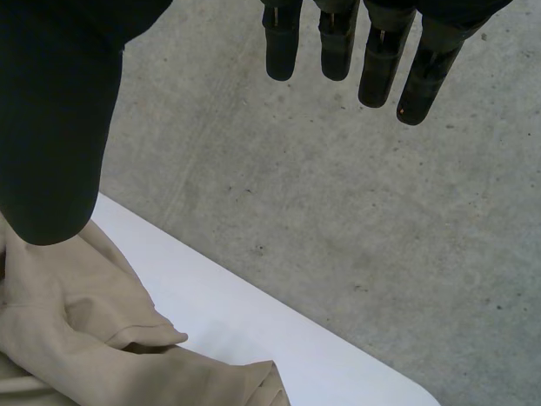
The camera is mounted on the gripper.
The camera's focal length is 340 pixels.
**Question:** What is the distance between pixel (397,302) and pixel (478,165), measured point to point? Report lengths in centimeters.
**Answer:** About 28.8cm apart.

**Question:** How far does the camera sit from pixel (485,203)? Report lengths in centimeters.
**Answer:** The depth is 59.5cm.

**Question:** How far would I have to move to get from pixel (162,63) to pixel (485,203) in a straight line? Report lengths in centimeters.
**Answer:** Just about 65.9cm.

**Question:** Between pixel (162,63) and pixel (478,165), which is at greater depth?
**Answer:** My answer is pixel (162,63).

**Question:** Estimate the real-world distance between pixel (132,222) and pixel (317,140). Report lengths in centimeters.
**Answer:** approx 40.8cm

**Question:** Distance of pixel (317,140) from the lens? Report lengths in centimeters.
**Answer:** It's about 64.0cm away.

